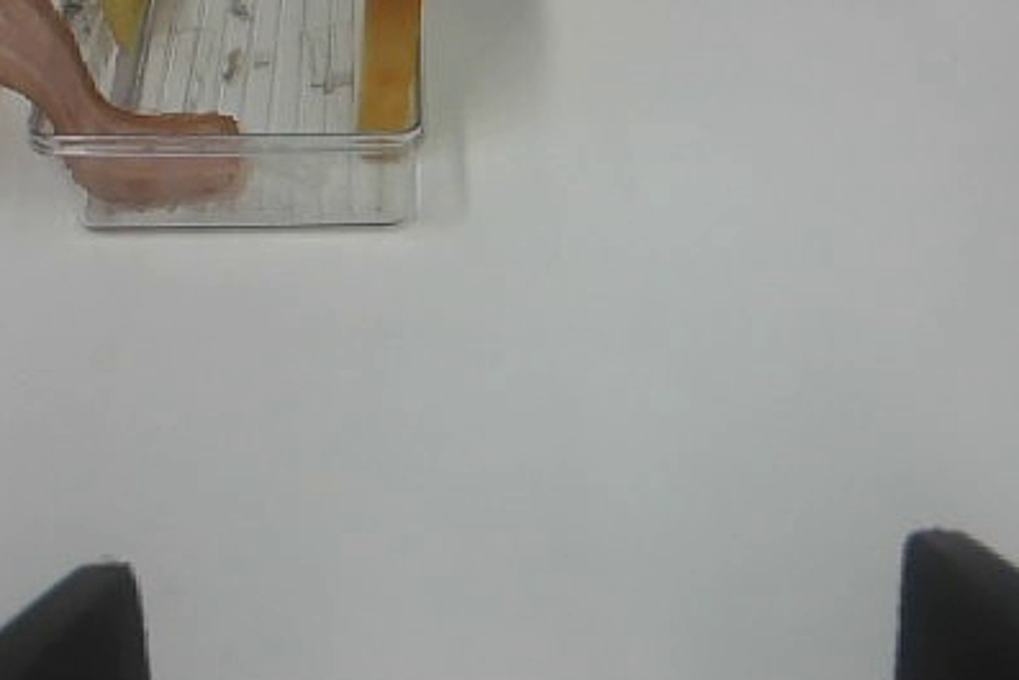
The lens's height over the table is 34.4 centimeters.
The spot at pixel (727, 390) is 0.0 centimeters above the table.
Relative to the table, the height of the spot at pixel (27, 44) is 6.4 centimeters.
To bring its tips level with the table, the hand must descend 23.1 centimeters.
